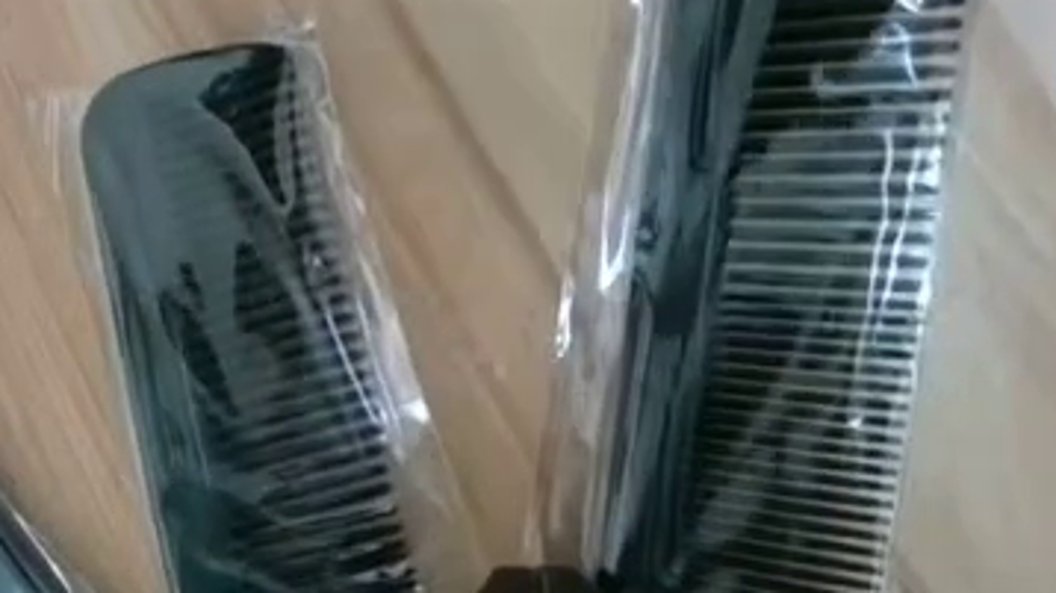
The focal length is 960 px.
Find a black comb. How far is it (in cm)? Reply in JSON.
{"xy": [783, 429], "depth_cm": 9.8}
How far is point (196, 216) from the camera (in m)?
0.109
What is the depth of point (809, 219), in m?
0.096
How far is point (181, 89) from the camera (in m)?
0.109
